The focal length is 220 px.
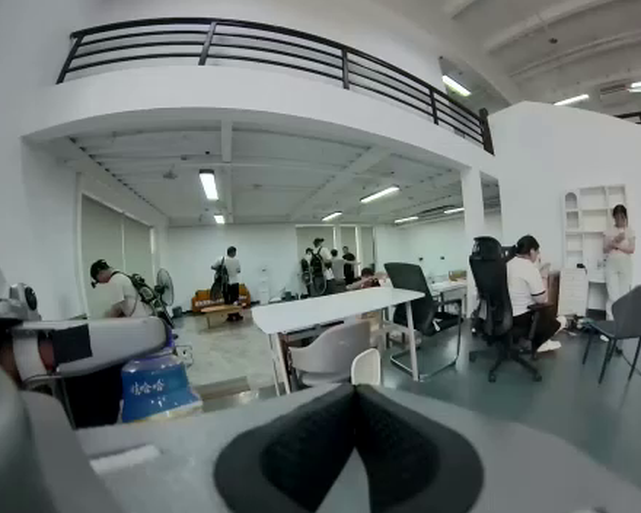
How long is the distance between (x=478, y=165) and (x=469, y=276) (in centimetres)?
184.6

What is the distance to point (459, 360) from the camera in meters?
1.677

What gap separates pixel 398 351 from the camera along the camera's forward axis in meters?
2.126

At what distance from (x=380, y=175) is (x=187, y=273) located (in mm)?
5617

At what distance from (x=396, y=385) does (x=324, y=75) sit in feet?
10.718

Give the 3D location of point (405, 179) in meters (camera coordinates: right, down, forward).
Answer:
(1.747, -1.646, 4.326)

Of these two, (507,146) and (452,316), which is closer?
(452,316)

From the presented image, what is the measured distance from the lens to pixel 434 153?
8.374ft

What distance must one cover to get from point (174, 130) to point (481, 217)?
4.306 metres

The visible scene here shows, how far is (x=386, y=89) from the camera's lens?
8.348 ft

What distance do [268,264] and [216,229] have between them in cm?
179.2

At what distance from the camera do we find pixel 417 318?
1656mm

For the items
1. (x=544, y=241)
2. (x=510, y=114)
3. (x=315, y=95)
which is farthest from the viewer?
(x=510, y=114)

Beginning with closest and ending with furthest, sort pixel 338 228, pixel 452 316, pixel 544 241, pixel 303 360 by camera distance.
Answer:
1. pixel 303 360
2. pixel 452 316
3. pixel 544 241
4. pixel 338 228

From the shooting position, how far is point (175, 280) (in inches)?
229.85

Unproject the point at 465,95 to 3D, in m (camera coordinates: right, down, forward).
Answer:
(3.466, -4.225, 4.226)

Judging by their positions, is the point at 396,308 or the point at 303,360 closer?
the point at 303,360

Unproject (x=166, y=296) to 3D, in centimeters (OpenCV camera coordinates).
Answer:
(-324.3, 77.3, 424.0)

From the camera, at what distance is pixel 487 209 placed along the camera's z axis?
5060 mm

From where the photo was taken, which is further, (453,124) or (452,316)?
(453,124)

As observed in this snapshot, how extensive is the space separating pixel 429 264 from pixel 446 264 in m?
0.507

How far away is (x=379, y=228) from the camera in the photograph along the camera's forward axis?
584.0 cm

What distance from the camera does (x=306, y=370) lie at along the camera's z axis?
103.6 cm
